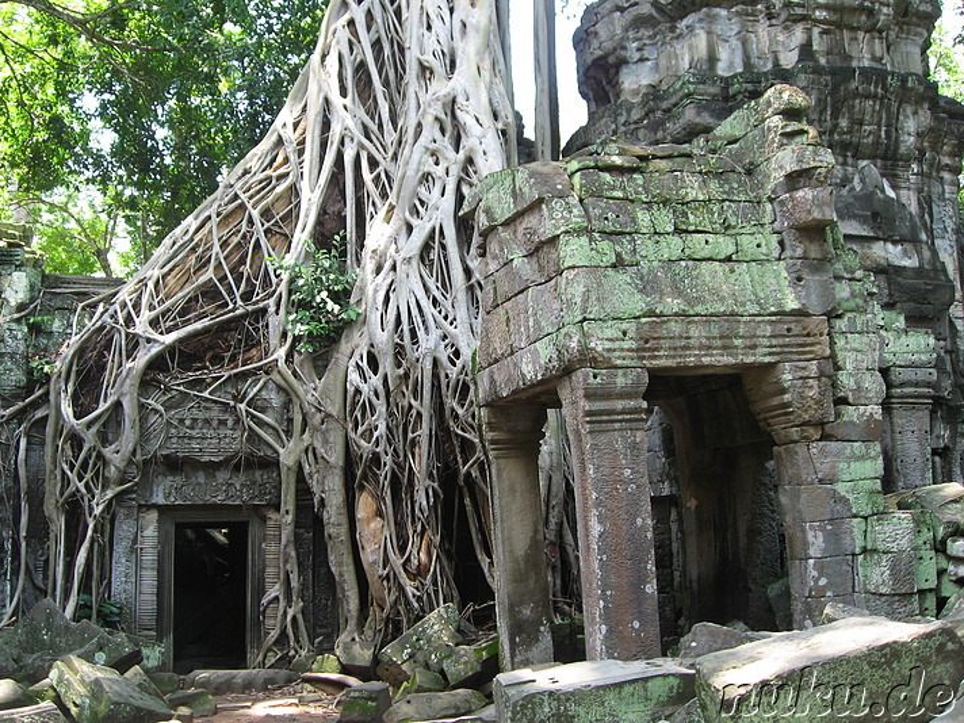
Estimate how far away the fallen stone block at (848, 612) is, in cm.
439.5
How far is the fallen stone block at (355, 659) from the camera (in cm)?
762.5
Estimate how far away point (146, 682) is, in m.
6.168
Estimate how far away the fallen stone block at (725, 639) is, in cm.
455.9
